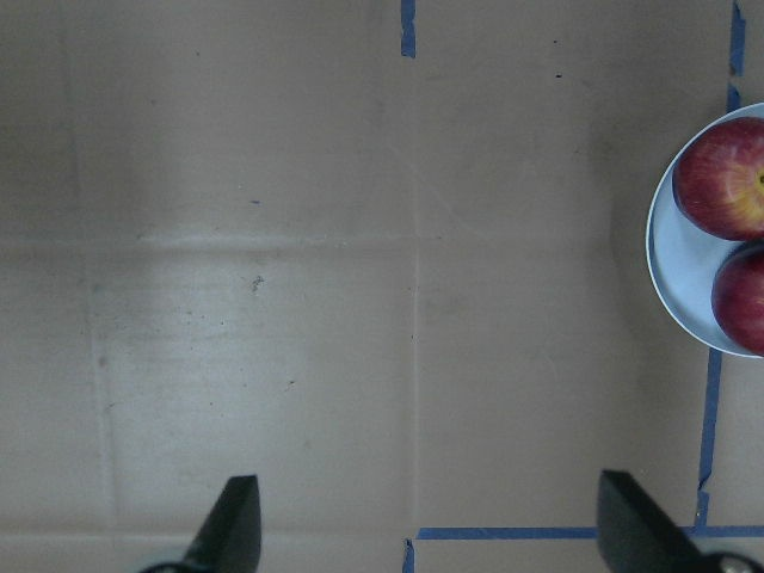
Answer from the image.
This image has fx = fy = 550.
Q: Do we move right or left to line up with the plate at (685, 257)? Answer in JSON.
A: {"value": "right"}
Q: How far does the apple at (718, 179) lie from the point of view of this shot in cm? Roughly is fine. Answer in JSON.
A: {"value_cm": 34}
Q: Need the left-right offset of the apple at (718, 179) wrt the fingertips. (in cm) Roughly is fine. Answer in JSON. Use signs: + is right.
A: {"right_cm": 19}
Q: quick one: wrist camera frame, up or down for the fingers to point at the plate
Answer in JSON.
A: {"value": "up"}
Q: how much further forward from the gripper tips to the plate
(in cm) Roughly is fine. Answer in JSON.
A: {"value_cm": 26}
